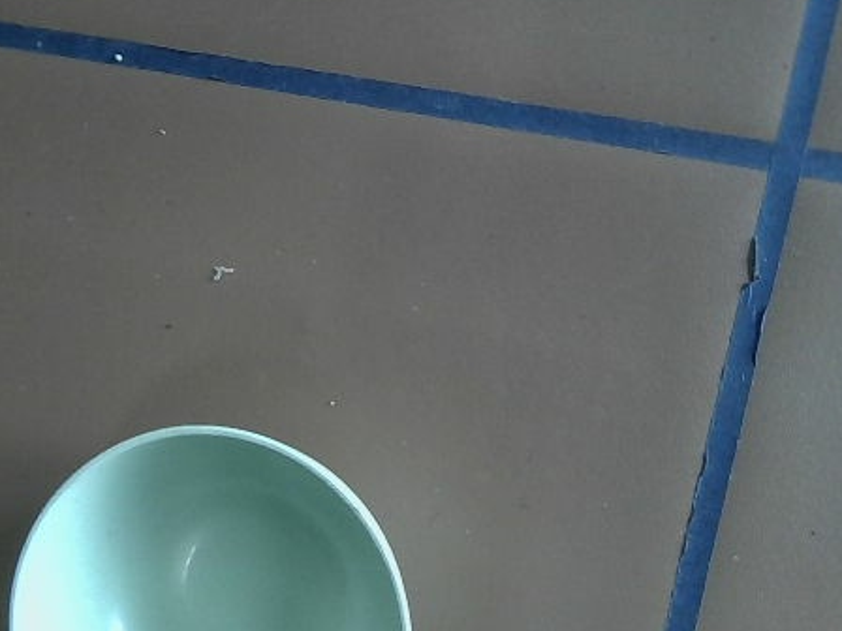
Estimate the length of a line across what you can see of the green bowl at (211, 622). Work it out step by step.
Actual size ≈ 13.3 cm
Edge pixels: (10, 619), (408, 619)
Apparent size = 408 − 10 = 398 px
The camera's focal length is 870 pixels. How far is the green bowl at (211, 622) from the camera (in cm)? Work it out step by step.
Distance from the camera = focal length × actual size ÷ apparent size = 870 × 13.3 ÷ 398 = 29.1 cm
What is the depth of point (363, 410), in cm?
32.2
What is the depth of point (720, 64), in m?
0.30
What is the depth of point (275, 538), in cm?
31.5
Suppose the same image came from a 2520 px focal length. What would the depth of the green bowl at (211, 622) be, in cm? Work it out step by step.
Distance from the camera = focal length × actual size ÷ apparent size = 2520 × 13.3 ÷ 398 = 84.2 cm
